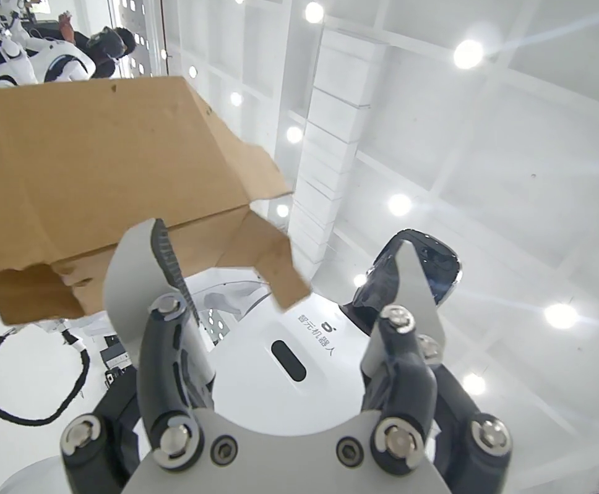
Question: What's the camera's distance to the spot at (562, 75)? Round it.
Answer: 3.5 m

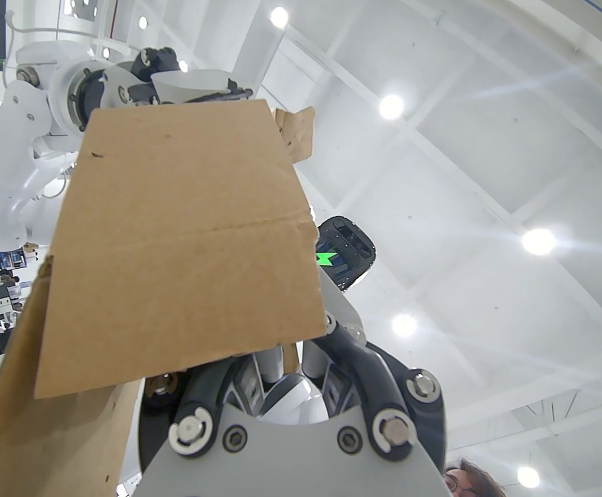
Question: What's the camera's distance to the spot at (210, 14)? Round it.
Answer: 5.4 m

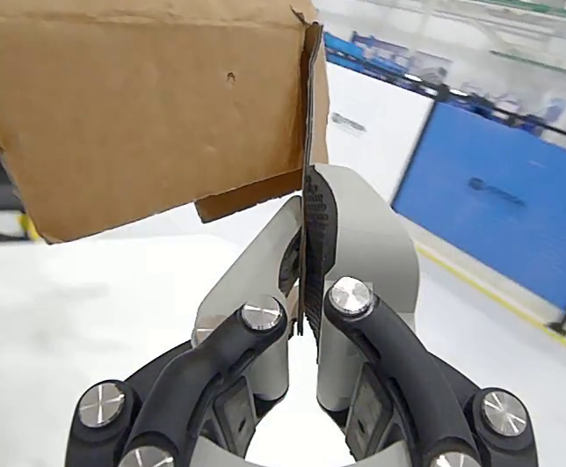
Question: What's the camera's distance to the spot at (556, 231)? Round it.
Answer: 2.5 m

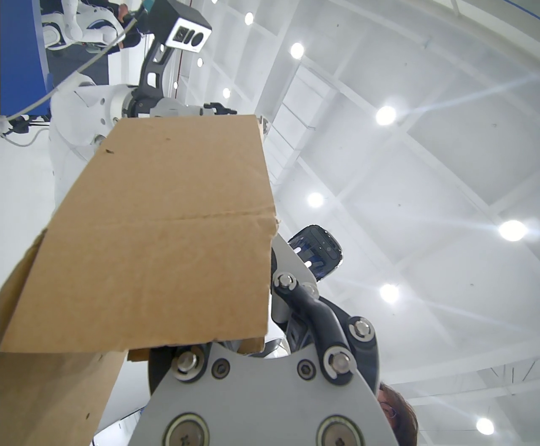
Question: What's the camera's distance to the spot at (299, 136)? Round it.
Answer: 5.1 m

